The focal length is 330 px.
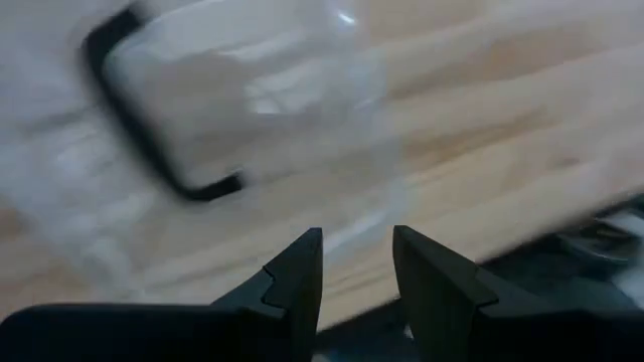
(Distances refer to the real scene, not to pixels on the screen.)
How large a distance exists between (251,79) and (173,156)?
6.6 centimetres

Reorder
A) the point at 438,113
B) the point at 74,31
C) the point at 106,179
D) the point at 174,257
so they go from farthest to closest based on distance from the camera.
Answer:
the point at 438,113 > the point at 174,257 > the point at 106,179 > the point at 74,31

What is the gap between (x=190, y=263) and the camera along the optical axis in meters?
0.219

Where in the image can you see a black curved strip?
(151,136)

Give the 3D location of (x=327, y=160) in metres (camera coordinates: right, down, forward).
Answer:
(0.002, -0.016, 0.228)

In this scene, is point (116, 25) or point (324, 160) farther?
point (324, 160)

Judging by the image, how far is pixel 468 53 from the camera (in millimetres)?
238

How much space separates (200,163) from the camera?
20.3 cm

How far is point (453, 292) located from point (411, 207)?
0.661ft

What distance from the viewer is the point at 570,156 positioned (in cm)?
29.9

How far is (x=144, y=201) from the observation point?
199 millimetres

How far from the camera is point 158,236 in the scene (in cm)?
20.7

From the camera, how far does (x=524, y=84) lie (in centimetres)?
26.1

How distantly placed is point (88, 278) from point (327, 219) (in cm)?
15.8

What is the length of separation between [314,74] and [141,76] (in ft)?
0.330

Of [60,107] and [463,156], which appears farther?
[463,156]

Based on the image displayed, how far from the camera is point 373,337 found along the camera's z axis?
28.7 centimetres

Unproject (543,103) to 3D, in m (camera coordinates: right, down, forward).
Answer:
(0.185, -0.068, 0.272)
